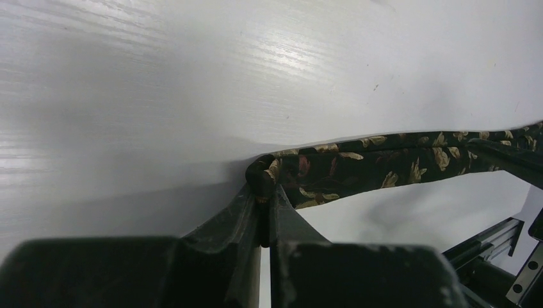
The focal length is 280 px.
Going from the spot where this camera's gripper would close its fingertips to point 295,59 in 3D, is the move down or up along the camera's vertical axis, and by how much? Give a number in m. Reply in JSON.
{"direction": "up", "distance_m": 0.068}

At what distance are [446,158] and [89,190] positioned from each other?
0.286 m

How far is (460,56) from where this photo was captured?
254 millimetres

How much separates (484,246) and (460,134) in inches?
13.49

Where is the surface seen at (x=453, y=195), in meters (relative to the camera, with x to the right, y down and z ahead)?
(0.220, 0.047, 0.341)

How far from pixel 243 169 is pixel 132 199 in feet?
0.176

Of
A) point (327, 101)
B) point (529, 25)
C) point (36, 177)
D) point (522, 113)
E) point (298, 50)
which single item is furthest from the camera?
point (522, 113)

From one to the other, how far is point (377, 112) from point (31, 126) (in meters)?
0.193

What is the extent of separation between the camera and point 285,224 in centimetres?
8.8

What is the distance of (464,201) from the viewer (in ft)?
1.231

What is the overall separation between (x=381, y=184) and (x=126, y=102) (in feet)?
0.589

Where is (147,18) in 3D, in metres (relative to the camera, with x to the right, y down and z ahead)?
(-0.047, -0.051, 0.102)

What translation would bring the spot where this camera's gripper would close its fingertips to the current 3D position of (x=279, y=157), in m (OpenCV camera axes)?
(0.007, -0.016, 0.003)

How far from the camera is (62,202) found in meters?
0.102

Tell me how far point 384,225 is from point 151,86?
0.228 metres

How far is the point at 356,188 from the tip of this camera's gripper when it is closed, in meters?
0.075

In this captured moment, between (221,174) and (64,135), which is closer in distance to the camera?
(64,135)

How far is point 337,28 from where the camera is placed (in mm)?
158

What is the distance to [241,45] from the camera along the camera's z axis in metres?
0.127

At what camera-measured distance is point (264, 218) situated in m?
0.112

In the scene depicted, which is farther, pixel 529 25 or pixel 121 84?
pixel 529 25

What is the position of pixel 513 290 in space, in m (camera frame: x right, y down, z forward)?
(0.177, 0.099, 0.205)

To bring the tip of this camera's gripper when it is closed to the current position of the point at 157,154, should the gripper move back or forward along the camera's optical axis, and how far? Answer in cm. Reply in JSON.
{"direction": "back", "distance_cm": 3.2}

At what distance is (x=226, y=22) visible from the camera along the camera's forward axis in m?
0.120

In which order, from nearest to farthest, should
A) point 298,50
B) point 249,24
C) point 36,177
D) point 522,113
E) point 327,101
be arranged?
point 36,177 < point 249,24 < point 298,50 < point 327,101 < point 522,113

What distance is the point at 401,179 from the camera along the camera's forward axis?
8.96 inches

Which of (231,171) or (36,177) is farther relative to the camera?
(231,171)
